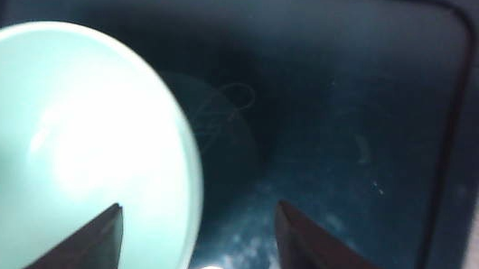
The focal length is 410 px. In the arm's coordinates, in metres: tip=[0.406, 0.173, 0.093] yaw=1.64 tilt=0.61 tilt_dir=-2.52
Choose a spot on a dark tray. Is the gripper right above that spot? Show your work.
Dark tray: pixel (323, 80)
Going straight down, the gripper lands at: (202, 215)
Gap right in the picture ≈ 0.034 m
Gap up in the picture ≈ 0.053 m
Picture right, in the arm's axes = (cos(yaw), sin(yaw)) = (cos(1.64), sin(1.64)) = (-0.069, 0.998)
Picture up, in the arm's axes = (-sin(yaw), cos(yaw)) = (-0.998, -0.069)
Move = gap right * picture right + gap up * picture up = 0.034 * (-0.069, 0.998) + 0.053 * (-0.998, -0.069) = (-0.055, 0.030) m
New position = tip + move = (0.406, 0.173) + (-0.055, 0.030) = (0.351, 0.203) m
Length of the move = sqrt((-0.055)^2 + 0.030^2) = 0.063 m
Lined up (within 0.02 m)? 0.063 >= 0.02, so no
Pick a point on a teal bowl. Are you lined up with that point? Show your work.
Teal bowl: pixel (46, 125)
Going straight down, the gripper lands at: (202, 215)
Gap right in the picture ≈ -0.091 m
Gap up in the picture ≈ 0.035 m
Picture right, in the arm's axes = (cos(yaw), sin(yaw)) = (cos(1.64), sin(1.64)) = (-0.069, 0.998)
Picture up, in the arm's axes = (-sin(yaw), cos(yaw)) = (-0.998, -0.069)
Move = gap right * picture right + gap up * picture up = -0.091 * (-0.069, 0.998) + 0.035 * (-0.998, -0.069) = (-0.029, -0.093) m
New position = tip + move = (0.406, 0.173) + (-0.029, -0.093) = (0.377, 0.080) m
Length of the move = sqrt((-0.029)^2 + (-0.093)^2) = 0.097 m
Lined up (within 0.02 m)? 0.097 >= 0.02, so no
